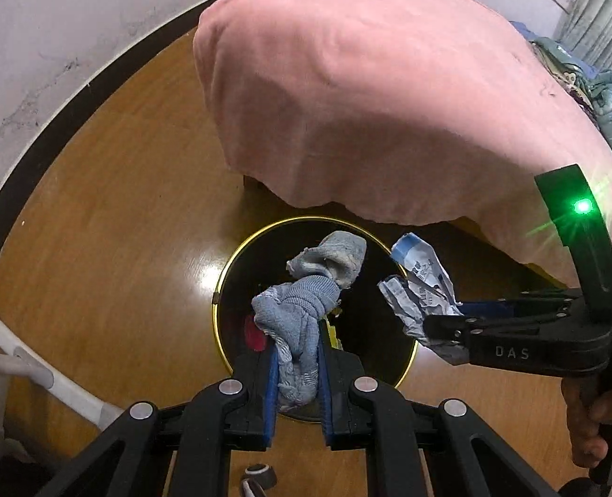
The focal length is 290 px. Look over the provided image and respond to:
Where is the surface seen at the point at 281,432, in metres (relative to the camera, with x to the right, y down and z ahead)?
(-0.041, 0.328, 0.442)

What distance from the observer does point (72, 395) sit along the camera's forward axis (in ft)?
1.122

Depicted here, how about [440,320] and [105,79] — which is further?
[105,79]

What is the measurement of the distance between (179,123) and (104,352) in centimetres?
57.4

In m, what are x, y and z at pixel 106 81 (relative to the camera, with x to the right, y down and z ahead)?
(-0.586, -0.510, 0.604)

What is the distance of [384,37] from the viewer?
274 mm

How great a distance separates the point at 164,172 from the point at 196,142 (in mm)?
113

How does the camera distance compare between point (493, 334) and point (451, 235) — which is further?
point (451, 235)

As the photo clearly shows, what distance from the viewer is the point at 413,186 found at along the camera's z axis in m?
0.333

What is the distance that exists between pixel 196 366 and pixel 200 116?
60.9cm

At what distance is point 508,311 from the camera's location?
17.7 cm

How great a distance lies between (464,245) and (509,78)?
0.443 m

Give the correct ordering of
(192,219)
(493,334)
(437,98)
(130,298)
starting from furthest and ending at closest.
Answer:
(192,219)
(130,298)
(437,98)
(493,334)

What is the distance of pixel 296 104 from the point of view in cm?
28.8

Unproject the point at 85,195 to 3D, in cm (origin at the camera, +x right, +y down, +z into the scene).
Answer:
(-50.4, -12.8, 52.0)

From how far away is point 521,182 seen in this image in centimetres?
29.3

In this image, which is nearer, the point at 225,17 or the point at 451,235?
the point at 225,17

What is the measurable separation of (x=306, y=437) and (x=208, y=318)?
0.286 metres

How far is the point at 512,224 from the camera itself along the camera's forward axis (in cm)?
37.5

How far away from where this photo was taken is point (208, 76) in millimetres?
313

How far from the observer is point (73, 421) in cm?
33.7

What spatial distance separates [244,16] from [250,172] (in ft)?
0.792

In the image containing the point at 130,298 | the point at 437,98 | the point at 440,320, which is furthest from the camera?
the point at 130,298
